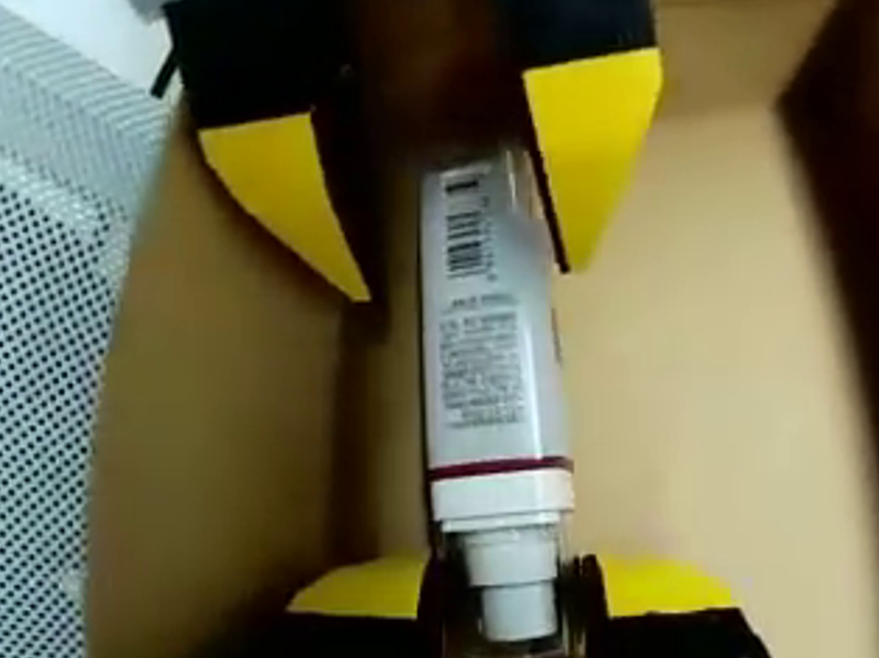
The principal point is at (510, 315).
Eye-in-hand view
Estimate the offset from the camera to the tube in cm, expressed along x right, y down, z forward.
(-0.2, 2.5, 11.8)

